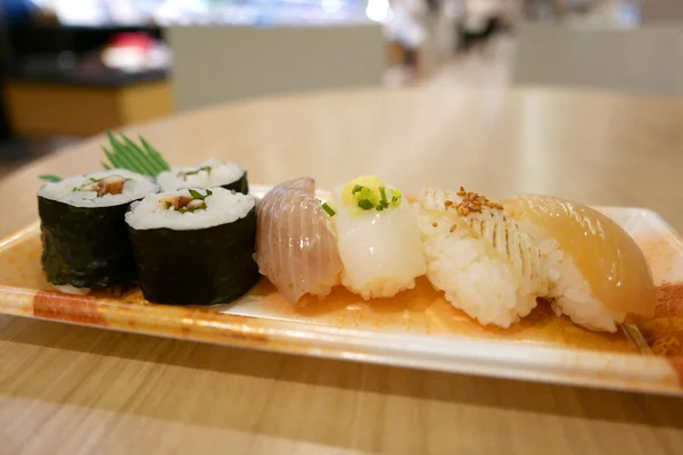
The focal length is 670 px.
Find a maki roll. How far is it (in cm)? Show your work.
Position in the image: (195, 246)
Endpoints: (133, 243), (254, 247)
Span in the image = √((254 - 133)² + (247 - 243)²) = 121 px
Actual span ≈ 3.7 cm
Distance from the camera = focal length · actual span / span in the image = 670 · 3.7 / 121 = 20.5 cm
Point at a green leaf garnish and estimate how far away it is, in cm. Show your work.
Position in the image: (133, 156)
Endpoints: (103, 146), (170, 168)
Span in the image = √((170 - 103)² + (168 - 146)²) = 71 px
Actual span ≈ 3.0 cm
Distance from the camera = focal length · actual span / span in the image = 670 · 3.0 / 71 = 28.3 cm
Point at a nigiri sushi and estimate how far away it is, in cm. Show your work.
Position in the image: (587, 262)
Endpoints: (526, 196), (644, 316)
Span in the image = √((644 - 526)² + (316 - 196)²) = 168 px
Actual span ≈ 5.1 cm
Distance from the camera = focal length · actual span / span in the image = 670 · 5.1 / 168 = 20.3 cm
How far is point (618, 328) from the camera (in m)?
0.20
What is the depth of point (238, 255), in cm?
21.4
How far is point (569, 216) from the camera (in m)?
0.21
